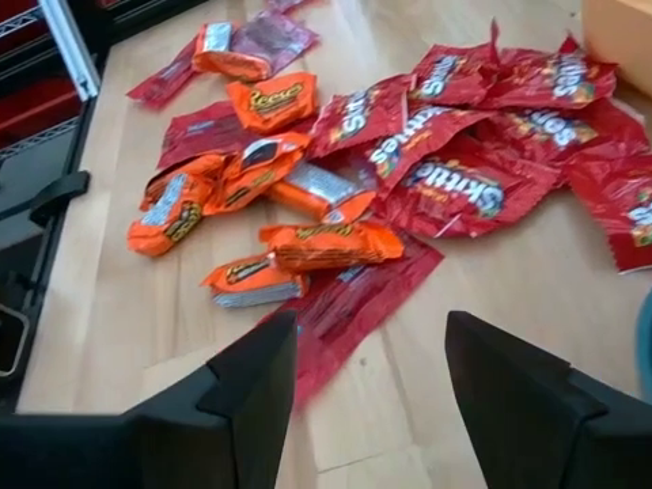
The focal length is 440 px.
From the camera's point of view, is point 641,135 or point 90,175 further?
point 90,175

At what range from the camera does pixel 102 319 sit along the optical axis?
11.37 inches

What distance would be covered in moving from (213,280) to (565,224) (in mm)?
189

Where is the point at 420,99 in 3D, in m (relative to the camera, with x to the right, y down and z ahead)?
(0.060, -0.093, 0.282)

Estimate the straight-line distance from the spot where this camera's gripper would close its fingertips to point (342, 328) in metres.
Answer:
0.114

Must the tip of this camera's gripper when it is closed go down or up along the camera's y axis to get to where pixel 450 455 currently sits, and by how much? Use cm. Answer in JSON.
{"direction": "down", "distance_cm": 6.7}

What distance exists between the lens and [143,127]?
41.3cm

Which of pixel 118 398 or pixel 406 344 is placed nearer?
pixel 406 344

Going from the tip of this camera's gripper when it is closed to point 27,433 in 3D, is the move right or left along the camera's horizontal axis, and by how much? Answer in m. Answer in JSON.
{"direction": "left", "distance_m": 0.036}

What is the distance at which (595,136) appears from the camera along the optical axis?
0.751 ft

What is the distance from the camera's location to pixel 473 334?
8.9 cm

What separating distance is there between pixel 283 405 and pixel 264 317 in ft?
0.528

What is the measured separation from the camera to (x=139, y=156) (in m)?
0.387

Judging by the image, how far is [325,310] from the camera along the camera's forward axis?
8.89 inches

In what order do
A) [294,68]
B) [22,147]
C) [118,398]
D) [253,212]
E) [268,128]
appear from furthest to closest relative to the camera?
[22,147], [294,68], [268,128], [253,212], [118,398]

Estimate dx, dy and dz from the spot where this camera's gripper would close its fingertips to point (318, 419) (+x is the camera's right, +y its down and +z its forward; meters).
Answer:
(-0.016, 0.062, 0.095)

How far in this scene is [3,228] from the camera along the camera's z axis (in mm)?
2035

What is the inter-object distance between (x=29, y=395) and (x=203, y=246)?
0.139 meters

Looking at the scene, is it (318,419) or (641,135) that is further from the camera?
(641,135)

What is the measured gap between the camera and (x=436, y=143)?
24.4cm

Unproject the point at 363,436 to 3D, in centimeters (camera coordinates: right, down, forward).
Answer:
(1.6, 8.5, 19.3)

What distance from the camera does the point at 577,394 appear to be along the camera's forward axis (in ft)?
0.210

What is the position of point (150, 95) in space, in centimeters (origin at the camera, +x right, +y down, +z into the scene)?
(-17.2, -14.6, 43.3)

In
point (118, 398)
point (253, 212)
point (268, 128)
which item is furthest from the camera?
point (268, 128)

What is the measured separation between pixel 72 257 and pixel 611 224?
0.352 m

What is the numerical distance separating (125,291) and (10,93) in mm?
479

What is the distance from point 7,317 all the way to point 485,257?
0.298 metres
